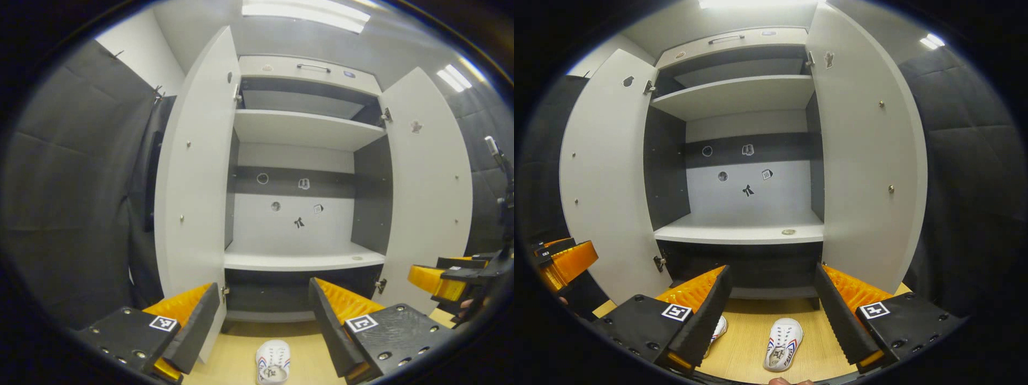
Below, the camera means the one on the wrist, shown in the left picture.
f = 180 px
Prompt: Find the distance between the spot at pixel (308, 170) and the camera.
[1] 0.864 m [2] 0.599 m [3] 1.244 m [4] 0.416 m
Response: [4]

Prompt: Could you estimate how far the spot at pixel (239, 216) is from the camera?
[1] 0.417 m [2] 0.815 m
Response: [1]

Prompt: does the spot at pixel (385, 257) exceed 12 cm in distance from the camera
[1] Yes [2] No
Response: [1]

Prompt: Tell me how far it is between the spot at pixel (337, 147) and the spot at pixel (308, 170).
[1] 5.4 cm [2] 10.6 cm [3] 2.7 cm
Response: [2]

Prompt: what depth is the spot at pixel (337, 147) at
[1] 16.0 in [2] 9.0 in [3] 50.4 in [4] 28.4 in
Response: [1]

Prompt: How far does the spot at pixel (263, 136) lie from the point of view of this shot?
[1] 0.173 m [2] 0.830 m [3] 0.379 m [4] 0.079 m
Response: [3]

